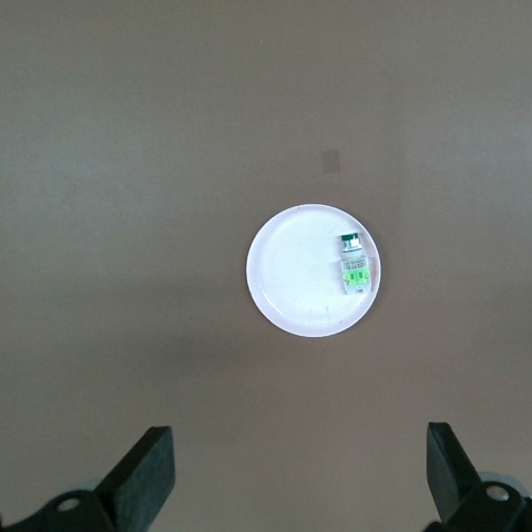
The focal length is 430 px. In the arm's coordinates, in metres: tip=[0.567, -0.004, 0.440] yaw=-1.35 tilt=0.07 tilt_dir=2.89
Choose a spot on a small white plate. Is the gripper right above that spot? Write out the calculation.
Small white plate: pixel (294, 270)
Where the gripper would land: (333, 267)
Gap right in the image ≈ -0.055 m
Gap up in the image ≈ -0.004 m
Image right, in the arm's axes = (cos(yaw), sin(yaw)) = (cos(-1.35), sin(-1.35)) = (0.219, -0.976)
Image up, in the arm's axes = (-sin(yaw), cos(yaw)) = (0.976, 0.219)
Move = gap right × image right + gap up × image up = -0.055 × (0.219, -0.976) + (-0.004) × (0.976, 0.219) = (-0.016, 0.053) m
New position = tip + move = (0.567, -0.004) + (-0.016, 0.053) = (0.551, 0.049) m
Distance to move = √((-0.016)² + 0.053²) = 0.055 m
Lined up (within 0.02 m)? 0.055 ≥ 0.02, so no
